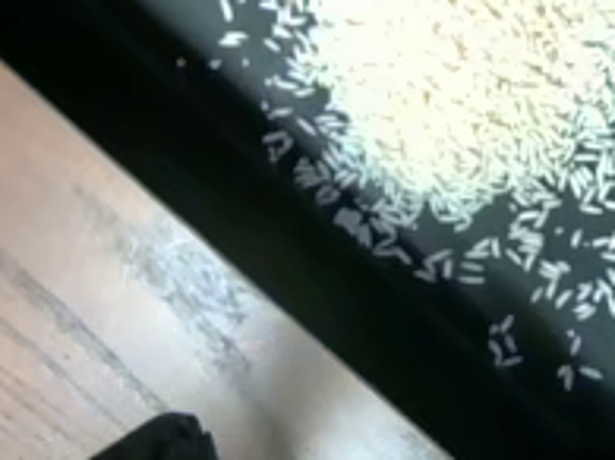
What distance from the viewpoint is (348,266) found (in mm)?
306

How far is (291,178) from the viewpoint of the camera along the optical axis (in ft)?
0.999

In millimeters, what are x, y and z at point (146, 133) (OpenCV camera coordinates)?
(-41, -26, 293)

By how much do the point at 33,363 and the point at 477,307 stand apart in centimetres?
14.0

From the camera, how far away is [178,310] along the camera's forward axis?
1.090 feet

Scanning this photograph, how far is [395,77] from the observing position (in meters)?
0.285

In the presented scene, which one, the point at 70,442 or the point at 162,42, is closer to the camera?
the point at 162,42

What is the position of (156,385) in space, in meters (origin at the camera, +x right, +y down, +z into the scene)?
(-0.043, 0.046, 0.343)

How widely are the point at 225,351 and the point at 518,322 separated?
0.296 ft

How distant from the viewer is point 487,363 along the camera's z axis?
1.004 feet

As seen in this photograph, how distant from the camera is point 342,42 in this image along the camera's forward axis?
0.287m

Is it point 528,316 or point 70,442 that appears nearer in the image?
point 528,316

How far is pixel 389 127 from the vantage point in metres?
0.291

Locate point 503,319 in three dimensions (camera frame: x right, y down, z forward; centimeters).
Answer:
(5.7, 2.7, 30.1)

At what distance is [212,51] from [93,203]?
61 millimetres

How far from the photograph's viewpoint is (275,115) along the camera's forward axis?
0.984 ft

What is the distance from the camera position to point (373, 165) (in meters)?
0.296

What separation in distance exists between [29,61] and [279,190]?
2.87 inches

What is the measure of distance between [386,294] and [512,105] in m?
0.068

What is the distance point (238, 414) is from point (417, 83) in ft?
0.395
